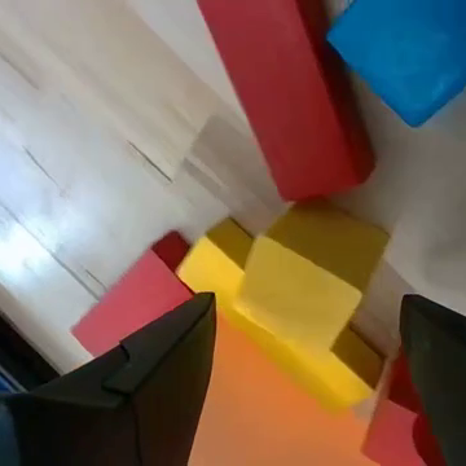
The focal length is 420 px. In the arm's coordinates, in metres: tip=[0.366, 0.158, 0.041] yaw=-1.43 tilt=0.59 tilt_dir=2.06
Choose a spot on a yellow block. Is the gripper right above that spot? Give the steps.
Yellow block: pixel (298, 291)
Where the gripper would land: (309, 310)
Offset right in the image: about -0.003 m
Offset up in the image: about 0.005 m
Image right, in the arm's axes = (cos(yaw), sin(yaw)) = (cos(-1.43), sin(-1.43)) = (0.140, -0.990)
Image up, in the arm's axes = (-sin(yaw), cos(yaw)) = (0.990, 0.140)
Move = offset right * image right + offset up * image up = -0.003 * (0.140, -0.990) + 0.005 * (0.990, 0.140) = (0.005, 0.004) m
Target = tip + move = (0.366, 0.158) + (0.005, 0.004) = (0.371, 0.162) m
Length of the move = sqrt(0.005^2 + 0.004^2) = 0.006 m
Lined up (within 0.02 m)? 0.006 < 0.02, so yes
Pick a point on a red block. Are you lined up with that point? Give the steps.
Red block: pixel (286, 105)
Where the gripper would land: (309, 310)
Offset right in the image: about -0.016 m
Offset up in the image: about 0.048 m
Image right, in the arm's axes = (cos(yaw), sin(yaw)) = (cos(-1.43), sin(-1.43)) = (0.140, -0.990)
Image up, in the arm's axes = (-sin(yaw), cos(yaw)) = (0.990, 0.140)
Move = offset right * image right + offset up * image up = -0.016 * (0.140, -0.990) + 0.048 * (0.990, 0.140) = (0.045, 0.023) m
Target = tip + move = (0.366, 0.158) + (0.045, 0.023) = (0.411, 0.181) m
Length of the move = sqrt(0.045^2 + 0.023^2) = 0.051 m
Lined up (within 0.02 m)? 0.051 >= 0.02, so no
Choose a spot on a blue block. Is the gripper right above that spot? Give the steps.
Blue block: pixel (436, 47)
Where the gripper would land: (309, 310)
Offset right in the image: about 0.016 m
Offset up in the image: about 0.062 m
Image right, in the arm's axes = (cos(yaw), sin(yaw)) = (cos(-1.43), sin(-1.43)) = (0.140, -0.990)
Image up, in the arm's axes = (-sin(yaw), cos(yaw)) = (0.990, 0.140)
Move = offset right * image right + offset up * image up = 0.016 * (0.140, -0.990) + 0.062 * (0.990, 0.140) = (0.064, -0.007) m
Target = tip + move = (0.366, 0.158) + (0.064, -0.007) = (0.430, 0.151) m
Length of the move = sqrt(0.064^2 + (-0.007)^2) = 0.064 m
Lined up (within 0.02 m)? 0.064 >= 0.02, so no
